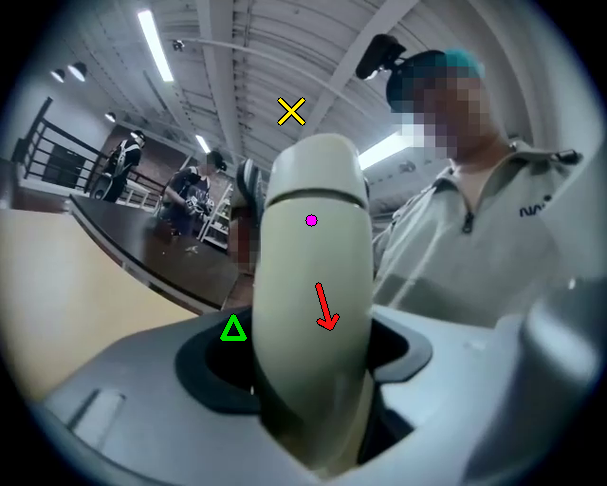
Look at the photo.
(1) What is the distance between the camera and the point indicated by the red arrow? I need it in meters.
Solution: 0.048 m
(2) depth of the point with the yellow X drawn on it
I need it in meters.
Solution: 1.666 m
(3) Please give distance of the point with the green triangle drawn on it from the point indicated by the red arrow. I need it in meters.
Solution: 0.041 m
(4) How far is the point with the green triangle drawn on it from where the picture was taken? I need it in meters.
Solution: 0.052 m
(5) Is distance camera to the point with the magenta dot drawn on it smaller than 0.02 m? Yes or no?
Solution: no
